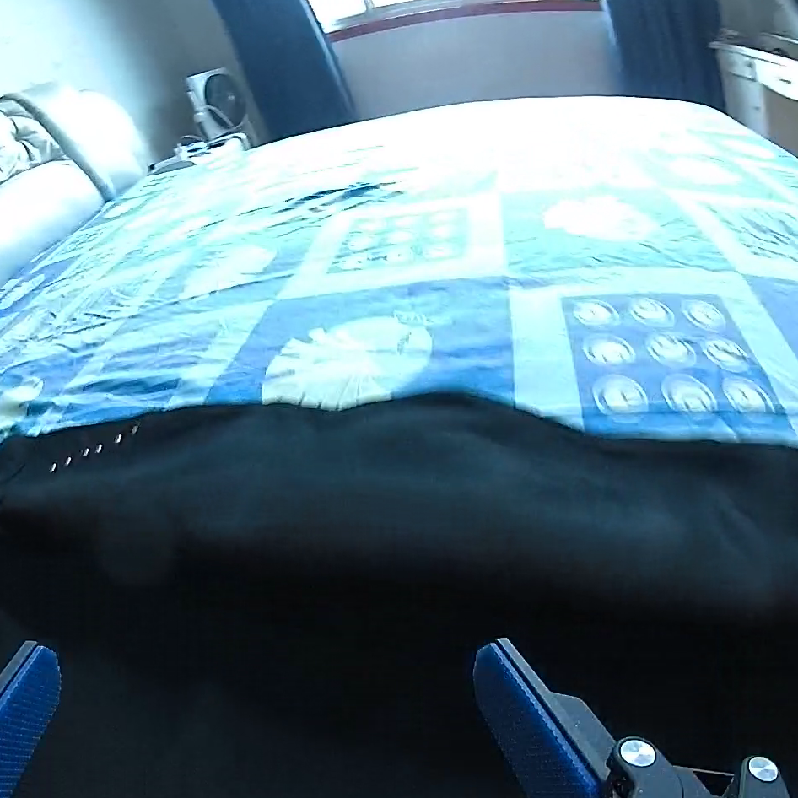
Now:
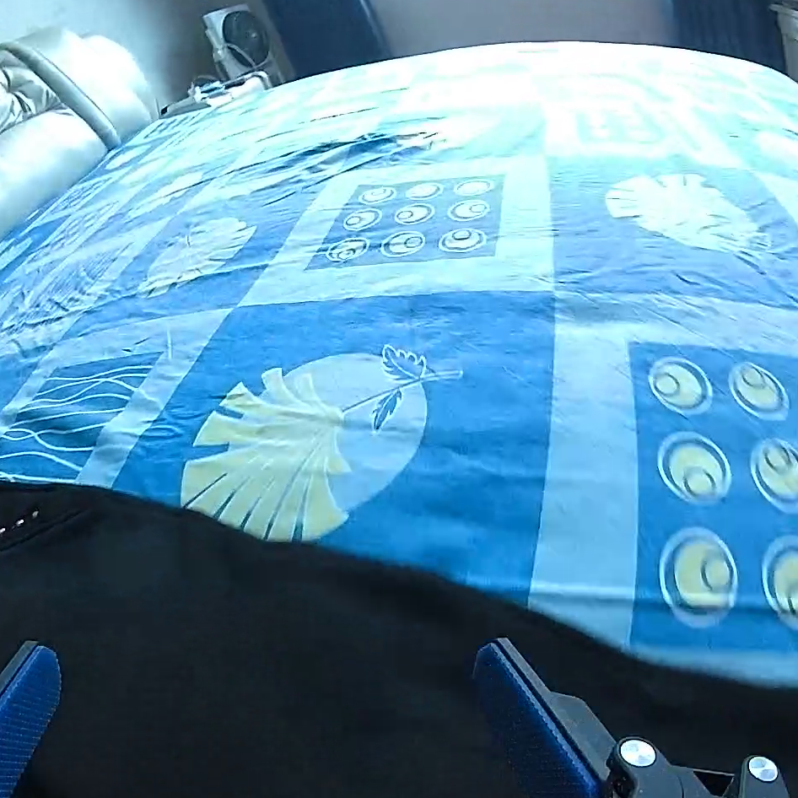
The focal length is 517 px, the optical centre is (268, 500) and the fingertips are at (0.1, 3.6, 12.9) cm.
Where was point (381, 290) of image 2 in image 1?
[386, 283]
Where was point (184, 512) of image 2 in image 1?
[274, 404]
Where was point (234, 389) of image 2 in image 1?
[288, 342]
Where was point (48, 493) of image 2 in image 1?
[142, 418]
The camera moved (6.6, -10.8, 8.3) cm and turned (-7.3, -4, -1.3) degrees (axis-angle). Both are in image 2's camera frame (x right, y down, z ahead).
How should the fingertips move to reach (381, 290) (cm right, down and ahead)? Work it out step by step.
Same point in image 1: (386, 283)
Lens distortion: too large to triangulate
Estimated depth ≈ 29.3 cm
Right of the camera ≈ 6.9 cm
Down from the camera ≈ -12.8 cm
Offset = (right, down, depth) − fingertips = (6.9, -12.8, 29.3) − (0.1, 3.6, 12.9) = (6.8, -16.4, 16.4) cm
If I closed now, would that point be between the fingertips? no
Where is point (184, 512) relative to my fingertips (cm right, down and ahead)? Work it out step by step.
Same point in image 1: (274, 404)
Lens distortion: small
With the camera's turn undone = (274, 404) rotated by (7.3, 4, 1.3) degrees = (314, 334)
Parallax in y = 334 − 512 = -178 px
Pixels from centre = 334 − 500 = -166 px
Depth = (focal length × move down − pixels from centre × move ahead) ÷ parallax = (517 × (-10.8) − (-166) × 8.3) ÷ (-178) = (-5583.6 − (-1377.8)) ÷ (-178) = -4205.8 ÷ (-178) = 23.6 cm
Right of the camera = (x − centre x) × depth ÷ focal length = (184 − 268) × 23.6 ÷ 517 = -3.8 cm
Down from the camera = (y − centre y) × depth ÷ focal length = (512 − 500) × 23.6 ÷ 517 = 0.5 cm
Offset = (right, down, depth) − fingertips = (-3.8, 0.5, 23.6) − (0.1, 3.6, 12.9) = (-3.9, -3.1, 10.7) cm
If I closed now, would that point be between the fingertips? no
